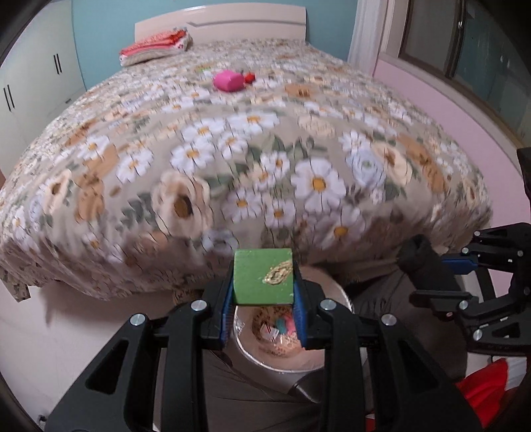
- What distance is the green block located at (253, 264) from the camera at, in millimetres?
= 100
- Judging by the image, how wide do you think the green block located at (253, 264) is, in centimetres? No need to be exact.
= 3
